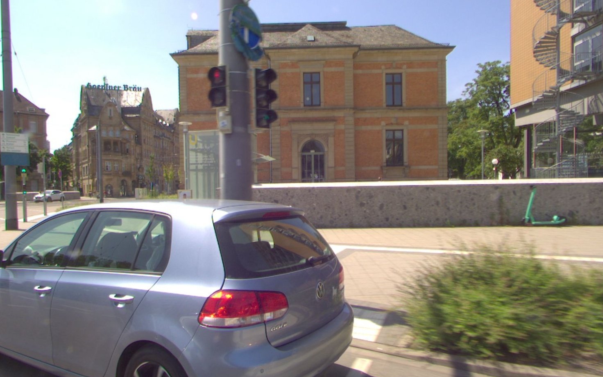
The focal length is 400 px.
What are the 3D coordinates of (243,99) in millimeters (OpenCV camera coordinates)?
(-822, -1201, 5621)

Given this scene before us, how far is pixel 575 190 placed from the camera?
12170mm

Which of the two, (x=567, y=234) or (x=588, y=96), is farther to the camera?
(x=588, y=96)

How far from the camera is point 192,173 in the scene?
21224mm

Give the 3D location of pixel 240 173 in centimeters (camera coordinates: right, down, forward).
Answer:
(-87, -21, 563)

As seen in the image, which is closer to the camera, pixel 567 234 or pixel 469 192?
pixel 567 234

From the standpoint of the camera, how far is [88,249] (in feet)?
9.29

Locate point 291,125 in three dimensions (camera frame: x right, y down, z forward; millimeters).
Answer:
(-785, -4416, 29307)

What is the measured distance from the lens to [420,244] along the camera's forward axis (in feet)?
31.1

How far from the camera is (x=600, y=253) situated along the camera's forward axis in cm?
811

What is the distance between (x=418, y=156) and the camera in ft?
100

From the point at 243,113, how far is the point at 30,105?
87402 mm

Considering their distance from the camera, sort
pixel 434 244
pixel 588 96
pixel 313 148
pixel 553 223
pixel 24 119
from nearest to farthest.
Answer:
pixel 434 244 → pixel 553 223 → pixel 588 96 → pixel 313 148 → pixel 24 119

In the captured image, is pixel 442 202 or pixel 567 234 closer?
pixel 567 234

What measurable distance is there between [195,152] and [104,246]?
19040 millimetres

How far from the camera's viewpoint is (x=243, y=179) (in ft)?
18.5

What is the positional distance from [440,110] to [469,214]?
1962cm

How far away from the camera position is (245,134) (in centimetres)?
569

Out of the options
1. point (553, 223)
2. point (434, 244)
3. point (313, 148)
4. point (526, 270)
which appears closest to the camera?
point (526, 270)

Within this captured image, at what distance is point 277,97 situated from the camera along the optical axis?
5.59m

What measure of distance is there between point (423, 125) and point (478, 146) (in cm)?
3268

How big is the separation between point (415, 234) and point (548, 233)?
3.34 m

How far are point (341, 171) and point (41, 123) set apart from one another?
232 feet
